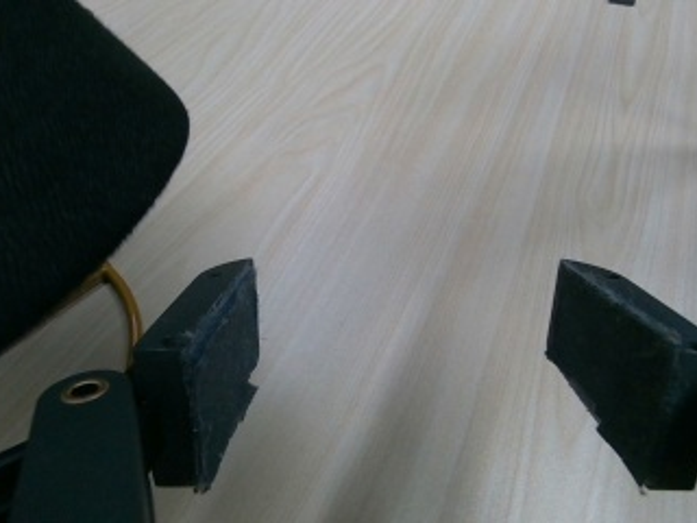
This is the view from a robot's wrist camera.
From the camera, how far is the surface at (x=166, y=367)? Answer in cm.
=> about 7.1 cm
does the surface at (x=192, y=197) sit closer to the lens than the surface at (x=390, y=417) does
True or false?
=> false
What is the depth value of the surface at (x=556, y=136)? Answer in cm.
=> about 29.4 cm
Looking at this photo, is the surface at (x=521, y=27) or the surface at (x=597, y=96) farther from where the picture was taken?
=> the surface at (x=521, y=27)
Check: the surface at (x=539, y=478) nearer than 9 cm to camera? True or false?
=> false
